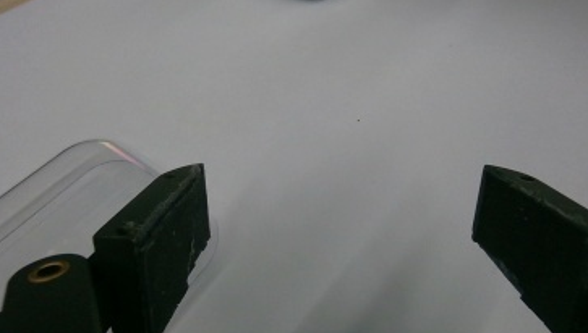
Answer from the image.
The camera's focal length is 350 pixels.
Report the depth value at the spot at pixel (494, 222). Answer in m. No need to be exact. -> Approximately 0.09 meters.
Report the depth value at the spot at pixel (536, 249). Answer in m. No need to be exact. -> Approximately 0.07 meters.
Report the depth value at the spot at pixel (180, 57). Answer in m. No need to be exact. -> Approximately 0.26 meters.
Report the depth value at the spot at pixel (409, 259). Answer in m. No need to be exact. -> Approximately 0.16 meters.
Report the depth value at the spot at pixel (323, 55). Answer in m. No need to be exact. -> Approximately 0.25 meters.
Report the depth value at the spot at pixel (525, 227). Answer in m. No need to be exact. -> Approximately 0.08 meters.
